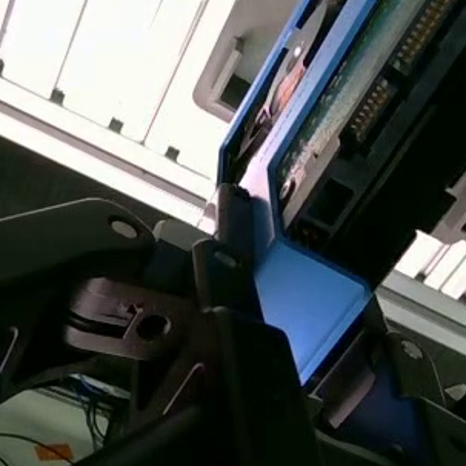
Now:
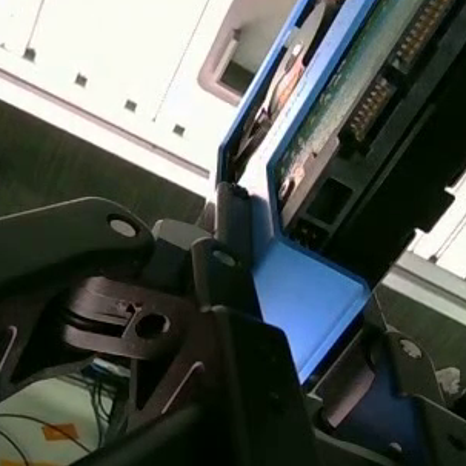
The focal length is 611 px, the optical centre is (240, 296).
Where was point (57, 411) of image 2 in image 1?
[51, 431]
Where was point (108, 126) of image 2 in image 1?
[91, 150]
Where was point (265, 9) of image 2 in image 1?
[268, 16]
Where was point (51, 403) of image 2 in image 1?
[45, 423]
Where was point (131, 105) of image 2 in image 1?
[117, 124]
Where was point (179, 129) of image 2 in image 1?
[172, 152]
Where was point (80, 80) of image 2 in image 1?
[57, 96]
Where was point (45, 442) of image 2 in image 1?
[39, 462]
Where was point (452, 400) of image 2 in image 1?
on the gripper
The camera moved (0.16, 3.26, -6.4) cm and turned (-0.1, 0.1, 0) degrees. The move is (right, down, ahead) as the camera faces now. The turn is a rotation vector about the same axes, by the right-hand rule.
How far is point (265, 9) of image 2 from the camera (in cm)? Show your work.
Same point in image 1: (268, 16)
Lens distortion: small
Without the rotation = (268, 16) rotated by (0.1, -0.1, 0) degrees = (267, 15)
Shift in y = 15 − 9 = 6 px, too small to triangulate
Estimated depth ≈ 41.4 cm
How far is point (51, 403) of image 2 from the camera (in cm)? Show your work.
Same point in image 1: (45, 423)
Lens distortion: small
Without the rotation = (45, 423) rotated by (0.1, -0.1, 0) degrees = (44, 422)
Shift in y = 422 − 403 = 19 px
Pixels from centre = 422 − 296 = 126 px
Depth = (focal length × move down − pixels from centre × move ahead) / shift = (611 × 3.26 − 126 × (-6.4)) / 19 = (1991.86 − (-806.4)) / 19 = 2798.26 / 19 = 147.3 cm
